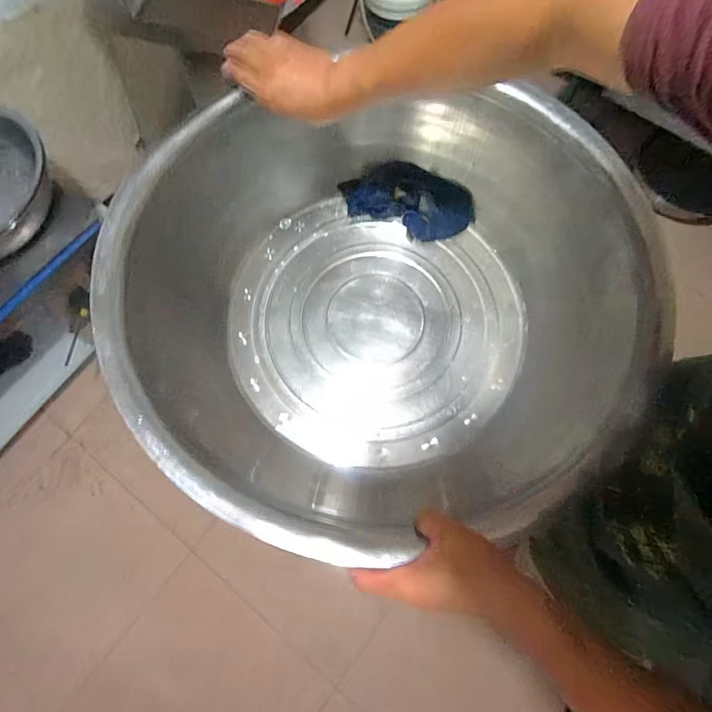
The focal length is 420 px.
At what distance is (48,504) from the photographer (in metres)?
1.371

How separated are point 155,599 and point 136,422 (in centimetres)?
122.0

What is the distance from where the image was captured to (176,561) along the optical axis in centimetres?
133.2

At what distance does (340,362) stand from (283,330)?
9.8cm

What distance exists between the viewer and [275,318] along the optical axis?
0.625 m

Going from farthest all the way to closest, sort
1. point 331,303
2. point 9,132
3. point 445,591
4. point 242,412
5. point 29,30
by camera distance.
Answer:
point 29,30 → point 9,132 → point 331,303 → point 242,412 → point 445,591

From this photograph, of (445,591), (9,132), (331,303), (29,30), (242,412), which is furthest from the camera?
(29,30)

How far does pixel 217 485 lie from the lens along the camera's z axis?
39.1cm

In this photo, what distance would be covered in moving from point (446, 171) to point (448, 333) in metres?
0.256

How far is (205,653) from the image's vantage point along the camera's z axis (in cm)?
124.4

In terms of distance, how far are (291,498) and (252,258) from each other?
37.0cm

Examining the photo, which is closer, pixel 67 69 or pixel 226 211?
pixel 226 211

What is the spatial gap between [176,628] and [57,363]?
3.105 feet

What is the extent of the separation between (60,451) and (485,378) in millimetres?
1454

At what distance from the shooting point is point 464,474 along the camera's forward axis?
54.3cm

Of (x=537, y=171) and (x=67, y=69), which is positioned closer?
(x=537, y=171)

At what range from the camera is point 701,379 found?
1.425 ft

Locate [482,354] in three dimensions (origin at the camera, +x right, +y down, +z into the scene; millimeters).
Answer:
(188, -2, 615)

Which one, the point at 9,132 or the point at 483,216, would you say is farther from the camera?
the point at 9,132

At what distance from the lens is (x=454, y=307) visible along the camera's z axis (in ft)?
2.088

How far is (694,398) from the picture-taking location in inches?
16.70

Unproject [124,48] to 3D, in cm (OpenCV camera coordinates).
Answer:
(-73.6, -97.8, 132.1)

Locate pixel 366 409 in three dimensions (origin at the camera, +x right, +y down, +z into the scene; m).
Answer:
(0.015, 0.077, 0.595)
